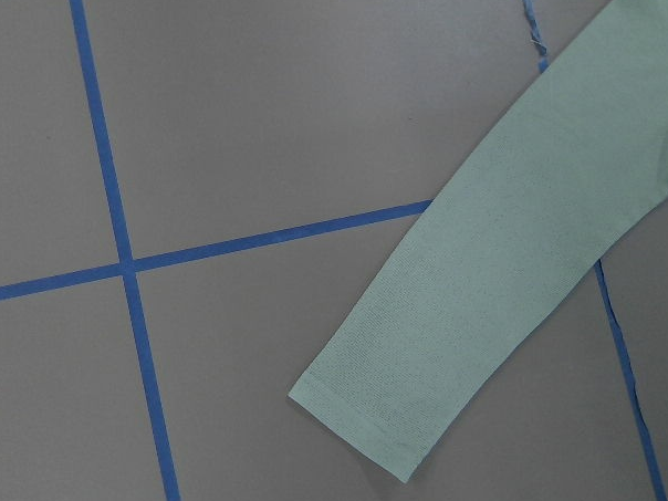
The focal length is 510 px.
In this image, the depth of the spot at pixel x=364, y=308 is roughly 0.424m.
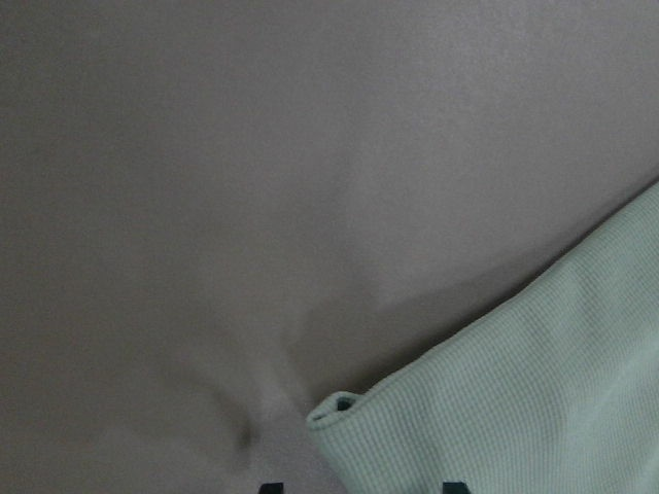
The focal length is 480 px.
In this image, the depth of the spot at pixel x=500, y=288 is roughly 0.192m.
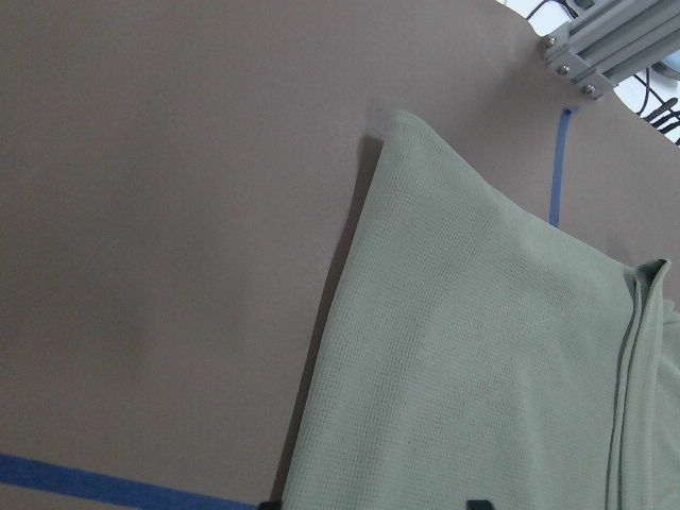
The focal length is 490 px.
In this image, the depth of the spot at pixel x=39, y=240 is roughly 0.211m.
